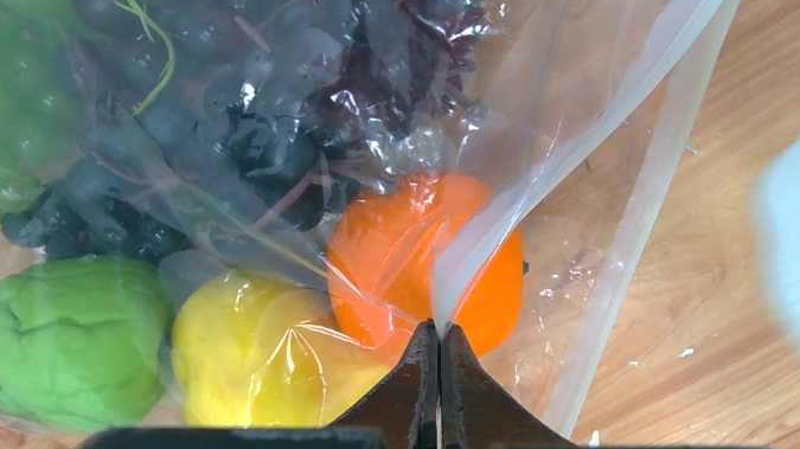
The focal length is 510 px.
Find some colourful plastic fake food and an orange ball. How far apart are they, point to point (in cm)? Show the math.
Colourful plastic fake food: at (71, 322), depth ~ 17.1 cm
Orange ball: at (396, 229), depth ~ 16.5 cm
Gap across the image ~ 11.4 cm
Depth gap = 17.1 - 16.5 = 0.6 cm
Distance = sqrt(gap across the image**2 + depth gap**2) = sqrt(11.4**2 + 0.6**2) = 11.4 cm
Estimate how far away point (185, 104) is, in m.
0.168
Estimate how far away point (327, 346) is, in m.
0.175
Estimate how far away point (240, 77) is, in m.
0.164
